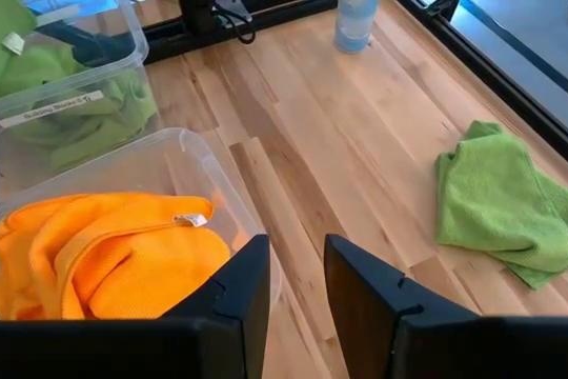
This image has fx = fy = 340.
If you stood in front of the camera looking at it, would the orange cloth at (100, 259) be on your left?
1) no 2) yes
=> 1) no
To group a napkin with the orange cloth at (100, 259), which side of the photo, left or right, should it be placed on?
1) left 2) right
=> 1) left
With columns numbered from the left edge, is the column shift that would bring the green towel at (523, 219) to the centre negative or positive?
1) negative 2) positive
=> 1) negative
Suppose a half-photo thumbnail must include the part of the green towel at (523, 219). Which half, left or right, should it show?
1) right 2) left
=> 1) right
